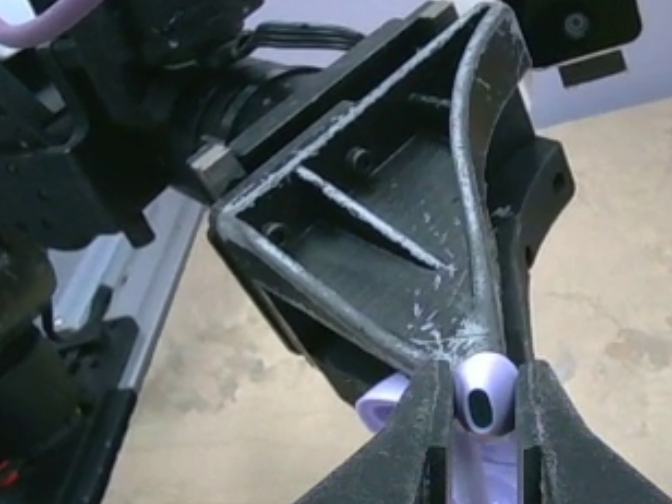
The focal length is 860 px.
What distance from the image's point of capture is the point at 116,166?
326mm

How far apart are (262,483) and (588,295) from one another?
212mm

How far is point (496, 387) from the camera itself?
0.125 m

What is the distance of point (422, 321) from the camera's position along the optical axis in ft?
0.591

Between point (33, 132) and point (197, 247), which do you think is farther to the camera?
point (197, 247)

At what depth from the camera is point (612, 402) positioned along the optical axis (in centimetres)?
41.8

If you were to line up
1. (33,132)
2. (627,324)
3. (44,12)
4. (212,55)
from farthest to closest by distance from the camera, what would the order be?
1. (627,324)
2. (33,132)
3. (212,55)
4. (44,12)

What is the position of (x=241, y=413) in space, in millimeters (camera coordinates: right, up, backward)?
(-54, -94, -513)

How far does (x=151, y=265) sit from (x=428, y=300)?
0.528 metres

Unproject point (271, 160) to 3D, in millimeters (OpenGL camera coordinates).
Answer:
(-15, 23, -221)

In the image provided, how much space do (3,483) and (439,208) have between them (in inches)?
15.50

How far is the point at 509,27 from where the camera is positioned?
0.233 meters

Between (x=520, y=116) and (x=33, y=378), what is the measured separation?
1.144 feet

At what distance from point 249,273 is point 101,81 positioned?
0.108 metres

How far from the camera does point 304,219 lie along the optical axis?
0.218m

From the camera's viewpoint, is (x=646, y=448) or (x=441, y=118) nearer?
(x=441, y=118)

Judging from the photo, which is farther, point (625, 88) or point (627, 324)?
point (625, 88)

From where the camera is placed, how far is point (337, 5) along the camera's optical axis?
0.681 meters

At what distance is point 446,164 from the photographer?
21.8 cm

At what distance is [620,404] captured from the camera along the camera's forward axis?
0.415 m

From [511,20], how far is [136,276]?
495mm

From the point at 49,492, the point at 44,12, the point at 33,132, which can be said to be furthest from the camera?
the point at 49,492

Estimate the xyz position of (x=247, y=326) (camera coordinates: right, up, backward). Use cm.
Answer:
(-5.6, -4.9, -58.4)
